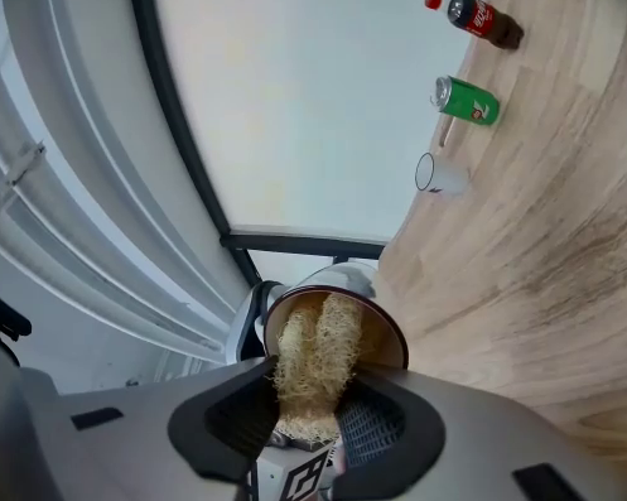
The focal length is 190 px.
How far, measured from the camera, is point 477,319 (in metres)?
0.259

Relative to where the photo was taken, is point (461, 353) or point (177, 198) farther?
point (177, 198)

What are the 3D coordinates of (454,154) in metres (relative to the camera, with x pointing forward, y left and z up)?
(0.358, -0.320, 0.222)

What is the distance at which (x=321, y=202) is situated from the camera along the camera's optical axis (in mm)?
1070

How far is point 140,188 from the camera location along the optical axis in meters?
0.635

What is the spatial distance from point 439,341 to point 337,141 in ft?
2.699

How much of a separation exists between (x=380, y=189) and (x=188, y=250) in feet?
3.643

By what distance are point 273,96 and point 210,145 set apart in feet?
1.353

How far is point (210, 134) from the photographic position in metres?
0.787

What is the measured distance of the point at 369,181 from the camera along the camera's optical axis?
3.026ft

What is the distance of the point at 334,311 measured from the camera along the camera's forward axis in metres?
0.103

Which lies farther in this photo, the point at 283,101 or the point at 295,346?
the point at 283,101

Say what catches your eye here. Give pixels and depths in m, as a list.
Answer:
- straw-coloured loofah scrubber (312,366): 0.089 m

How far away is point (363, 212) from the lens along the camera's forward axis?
108.9cm

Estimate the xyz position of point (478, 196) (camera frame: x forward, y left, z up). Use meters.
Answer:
(0.287, -0.304, 0.105)

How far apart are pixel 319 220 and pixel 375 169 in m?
0.452

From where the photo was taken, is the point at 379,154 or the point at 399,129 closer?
the point at 399,129

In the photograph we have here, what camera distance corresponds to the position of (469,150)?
11.92 inches
